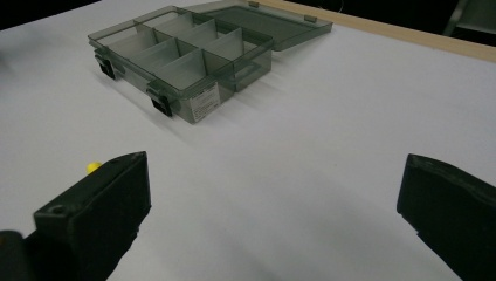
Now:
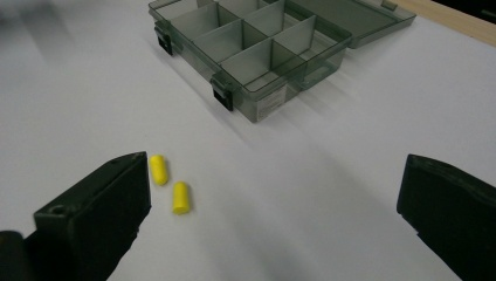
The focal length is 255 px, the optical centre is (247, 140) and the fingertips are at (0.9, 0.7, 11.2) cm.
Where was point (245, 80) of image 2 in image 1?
[181, 86]
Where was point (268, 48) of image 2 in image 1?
[200, 58]
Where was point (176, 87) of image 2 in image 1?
[118, 105]
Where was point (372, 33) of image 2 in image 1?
[294, 38]
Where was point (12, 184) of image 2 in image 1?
out of view
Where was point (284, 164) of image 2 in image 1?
[223, 155]
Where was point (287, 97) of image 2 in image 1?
[222, 98]
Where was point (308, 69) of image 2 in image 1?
[235, 69]
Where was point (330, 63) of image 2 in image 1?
[256, 63]
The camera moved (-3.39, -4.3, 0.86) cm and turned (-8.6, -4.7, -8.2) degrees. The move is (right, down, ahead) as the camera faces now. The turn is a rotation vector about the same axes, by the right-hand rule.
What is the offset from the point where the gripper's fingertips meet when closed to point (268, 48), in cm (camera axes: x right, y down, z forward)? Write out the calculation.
Match in image 1: (200, 58)
Lens distortion: small
Without the rotation = (200, 58) rotated by (8.6, 4.7, 8.2) degrees = (235, 10)
Shift in y = 10 - 48 = -38 px
Pixels from centre = 10 - 140 = -130 px
Depth = (focal length × move down - pixels from centre × move ahead) / shift = (255 × (-4.3) - (-130) × 0.86) / (-38) = (-1096.5 - (-111.8)) / (-38) = -984.7 / (-38) = 25.9 cm
Right of the camera = (x - centre x) × depth / focal length = (268 - 247) × 25.9 / 255 = 2.1 cm
Down from the camera = (y - centre y) × depth / focal length = (48 - 140) × 25.9 / 255 = -9.3 cm
From the fingertips = (right, down, depth) - fingertips = (2.1, -9.3, 25.9) - (0.9, 0.7, 11.2) = (1.2, -10.0, 14.7) cm
Between the fingers? no
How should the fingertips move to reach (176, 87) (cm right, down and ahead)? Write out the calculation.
Match in image 1: (118, 105)
Lens distortion: small
Without the rotation = (118, 105) rotated by (8.6, 4.7, 8.2) degrees = (148, 50)
Shift in y = 50 - 87 = -37 px
Pixels from centre = 50 - 140 = -90 px
Depth = (focal length × move down - pixels from centre × move ahead) / shift = (255 × (-4.3) - (-90) × 0.86) / (-37) = (-1096.5 - (-77.4)) / (-37) = -1019.1 / (-37) = 27.5 cm
Right of the camera = (x - centre x) × depth / focal length = (176 - 247) × 27.5 / 255 = -7.7 cm
Down from the camera = (y - centre y) × depth / focal length = (87 - 140) × 27.5 / 255 = -5.7 cm
From the fingertips = (right, down, depth) - fingertips = (-7.7, -5.7, 27.5) - (0.9, 0.7, 11.2) = (-8.6, -6.4, 16.3) cm
Between the fingers? no
